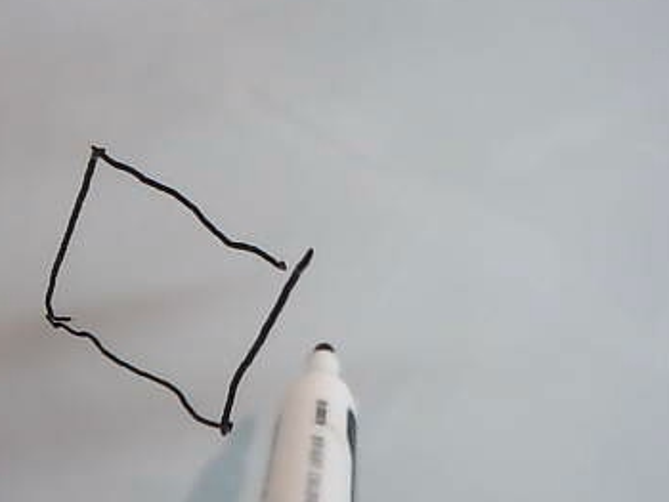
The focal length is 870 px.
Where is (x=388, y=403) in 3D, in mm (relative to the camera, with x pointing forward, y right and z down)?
(260, 16, 46)

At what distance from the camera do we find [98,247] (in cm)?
28.5

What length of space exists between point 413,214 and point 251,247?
0.173ft

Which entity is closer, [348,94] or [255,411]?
[348,94]

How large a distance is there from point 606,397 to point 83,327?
17.4 centimetres

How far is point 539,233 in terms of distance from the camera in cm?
22.5

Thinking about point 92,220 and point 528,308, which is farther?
point 92,220

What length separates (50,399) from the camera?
319 mm

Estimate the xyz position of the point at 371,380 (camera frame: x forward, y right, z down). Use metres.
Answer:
(0.260, 0.011, 0.039)

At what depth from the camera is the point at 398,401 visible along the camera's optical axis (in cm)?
25.9

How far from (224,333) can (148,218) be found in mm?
43

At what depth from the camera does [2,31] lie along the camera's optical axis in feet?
0.911

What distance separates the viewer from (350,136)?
237 mm

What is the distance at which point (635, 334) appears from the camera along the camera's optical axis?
8.75 inches

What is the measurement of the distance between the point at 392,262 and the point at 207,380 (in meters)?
0.082

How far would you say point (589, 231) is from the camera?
220 mm

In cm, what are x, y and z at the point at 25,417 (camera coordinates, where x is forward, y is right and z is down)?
(32.8, -11.6, 6.3)

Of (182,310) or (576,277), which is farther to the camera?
(182,310)

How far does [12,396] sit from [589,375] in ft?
0.699

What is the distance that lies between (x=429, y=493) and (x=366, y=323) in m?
0.059

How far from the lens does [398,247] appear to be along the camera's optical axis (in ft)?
0.791
